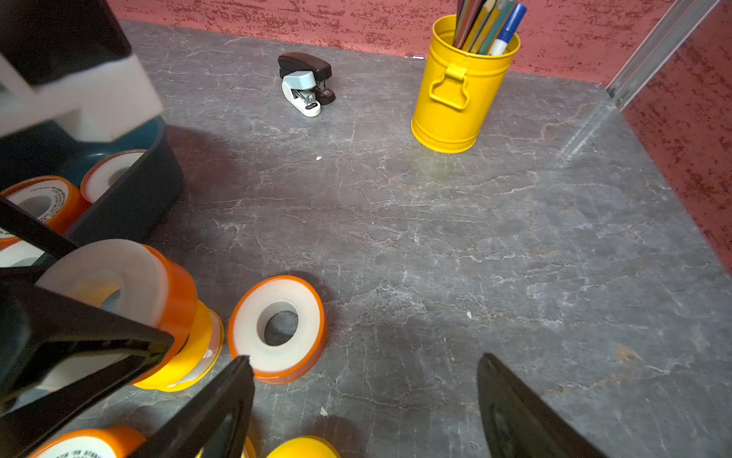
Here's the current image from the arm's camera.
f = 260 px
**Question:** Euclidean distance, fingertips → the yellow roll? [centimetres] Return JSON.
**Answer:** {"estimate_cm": 14.1}

